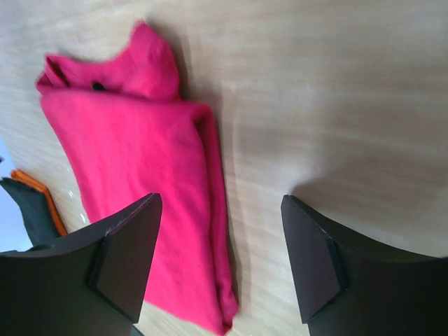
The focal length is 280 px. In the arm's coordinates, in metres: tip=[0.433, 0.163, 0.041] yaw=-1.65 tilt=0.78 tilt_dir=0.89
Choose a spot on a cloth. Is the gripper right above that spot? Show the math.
Cloth: at (134, 141)
Spot straight below the gripper: (247, 182)
Gap right in the picture ~ -0.074 m
Gap up in the picture ~ 0.016 m
Picture right, in the arm's axes = (cos(yaw), sin(yaw)) = (cos(-1.65), sin(-1.65)) = (-0.079, -0.997)
Picture up, in the arm's axes = (-sin(yaw), cos(yaw)) = (0.997, -0.079)
Move = gap right * picture right + gap up * picture up = -0.074 * (-0.079, -0.997) + 0.016 * (0.997, -0.079) = (0.022, 0.073) m
Target = tip + move = (0.433, 0.163) + (0.022, 0.073) = (0.455, 0.236) m
Distance to move = sqrt(0.022**2 + 0.073**2) = 0.076 m
Lined up (within 0.02 m)? 0.076 >= 0.02, so no
